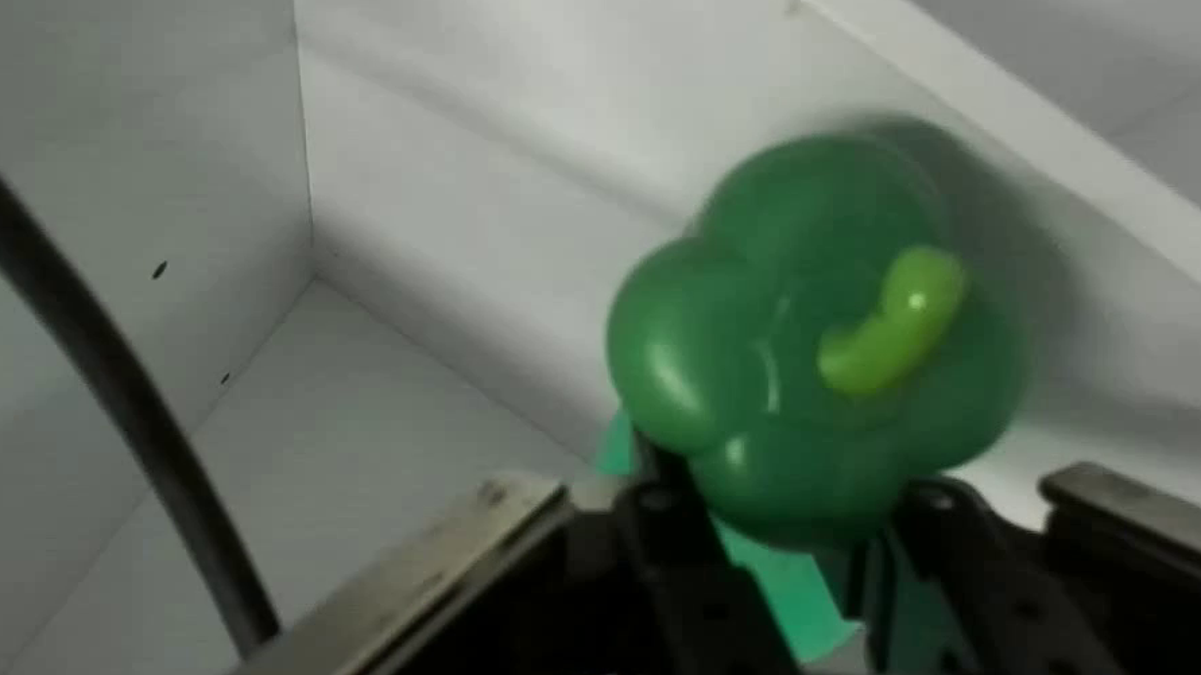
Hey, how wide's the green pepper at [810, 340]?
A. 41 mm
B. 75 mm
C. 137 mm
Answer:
A. 41 mm
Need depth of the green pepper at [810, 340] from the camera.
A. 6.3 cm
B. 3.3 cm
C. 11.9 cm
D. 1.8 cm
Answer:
C. 11.9 cm
